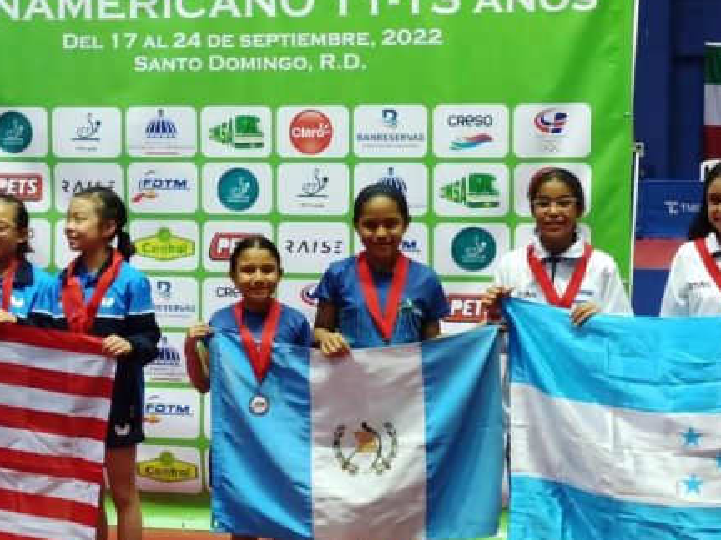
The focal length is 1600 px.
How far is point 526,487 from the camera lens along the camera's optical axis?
18.2ft

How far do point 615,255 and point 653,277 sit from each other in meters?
5.69

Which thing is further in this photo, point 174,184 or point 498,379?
point 174,184

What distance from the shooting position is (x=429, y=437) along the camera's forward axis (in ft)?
18.6

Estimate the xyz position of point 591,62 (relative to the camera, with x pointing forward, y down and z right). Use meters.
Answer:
(7.01, -0.90, 1.01)

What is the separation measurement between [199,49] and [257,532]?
2.62m

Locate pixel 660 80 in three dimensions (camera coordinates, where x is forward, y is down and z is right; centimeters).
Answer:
(2366, -278, 440)

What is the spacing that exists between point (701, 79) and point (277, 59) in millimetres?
17813

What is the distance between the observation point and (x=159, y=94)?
7.45m

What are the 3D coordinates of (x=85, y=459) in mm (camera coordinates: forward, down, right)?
(5813, 693, -1005)

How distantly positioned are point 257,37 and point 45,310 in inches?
75.8

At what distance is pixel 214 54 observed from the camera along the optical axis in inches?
290

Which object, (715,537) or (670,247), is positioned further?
(670,247)

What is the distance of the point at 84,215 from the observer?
592 centimetres

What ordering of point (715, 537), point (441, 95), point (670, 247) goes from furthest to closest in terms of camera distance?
point (670, 247) > point (441, 95) > point (715, 537)

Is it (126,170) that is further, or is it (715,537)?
(126,170)

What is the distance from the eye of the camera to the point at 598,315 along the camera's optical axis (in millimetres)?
5541

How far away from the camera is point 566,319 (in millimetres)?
5546

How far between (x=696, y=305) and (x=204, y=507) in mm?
2973

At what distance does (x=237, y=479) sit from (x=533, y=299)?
1.25 metres

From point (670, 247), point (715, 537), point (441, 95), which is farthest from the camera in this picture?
point (670, 247)

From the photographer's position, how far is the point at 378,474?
567 centimetres

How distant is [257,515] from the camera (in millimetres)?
5689
